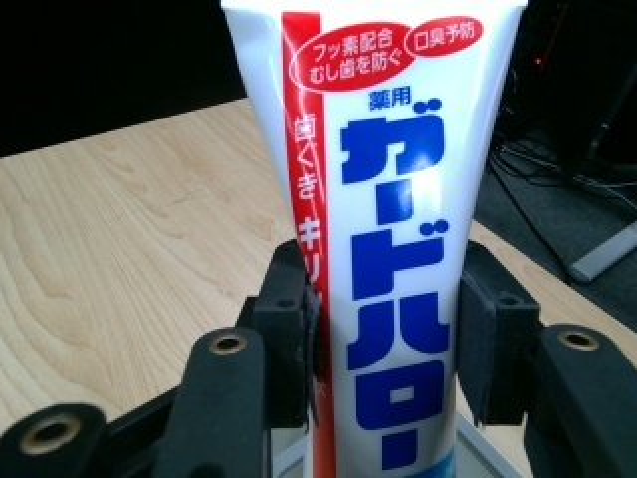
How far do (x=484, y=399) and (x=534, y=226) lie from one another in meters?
1.577

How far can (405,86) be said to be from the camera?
0.234 ft

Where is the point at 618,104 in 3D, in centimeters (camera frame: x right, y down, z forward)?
(113.5, -50.9, 156.7)

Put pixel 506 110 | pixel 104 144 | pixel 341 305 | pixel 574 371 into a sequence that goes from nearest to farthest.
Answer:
pixel 574 371
pixel 341 305
pixel 104 144
pixel 506 110

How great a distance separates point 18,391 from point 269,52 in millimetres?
301

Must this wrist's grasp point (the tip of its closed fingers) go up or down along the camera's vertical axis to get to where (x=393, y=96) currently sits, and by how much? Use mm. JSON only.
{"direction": "up", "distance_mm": 32}

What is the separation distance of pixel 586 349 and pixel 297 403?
0.048m

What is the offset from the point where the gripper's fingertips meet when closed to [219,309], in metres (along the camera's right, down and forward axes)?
(-0.089, 0.045, 0.221)

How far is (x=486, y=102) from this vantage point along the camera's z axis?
2.90 inches

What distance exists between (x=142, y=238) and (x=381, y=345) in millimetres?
343

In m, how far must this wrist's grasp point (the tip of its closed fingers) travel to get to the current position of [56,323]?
0.290

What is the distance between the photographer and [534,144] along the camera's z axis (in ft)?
6.076

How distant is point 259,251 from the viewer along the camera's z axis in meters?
0.380

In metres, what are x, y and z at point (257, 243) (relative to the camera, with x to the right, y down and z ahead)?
(-0.053, 0.004, 0.386)

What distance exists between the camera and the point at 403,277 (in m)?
0.080

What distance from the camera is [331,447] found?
0.090m

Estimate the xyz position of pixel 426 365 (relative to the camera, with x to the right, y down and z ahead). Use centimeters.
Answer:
(2.2, 2.5, 8.5)

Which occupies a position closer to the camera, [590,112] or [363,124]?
[363,124]

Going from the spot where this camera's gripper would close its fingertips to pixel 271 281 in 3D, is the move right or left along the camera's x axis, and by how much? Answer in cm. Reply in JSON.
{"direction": "left", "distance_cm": 2.4}

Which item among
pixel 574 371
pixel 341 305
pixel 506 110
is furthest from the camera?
pixel 506 110

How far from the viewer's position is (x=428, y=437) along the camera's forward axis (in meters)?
0.090

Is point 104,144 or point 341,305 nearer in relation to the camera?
point 341,305

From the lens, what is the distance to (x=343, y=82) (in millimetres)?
71

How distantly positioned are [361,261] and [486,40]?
0.043 metres

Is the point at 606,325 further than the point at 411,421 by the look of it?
Yes

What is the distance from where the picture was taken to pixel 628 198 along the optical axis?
5.254 ft

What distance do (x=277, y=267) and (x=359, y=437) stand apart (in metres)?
0.039
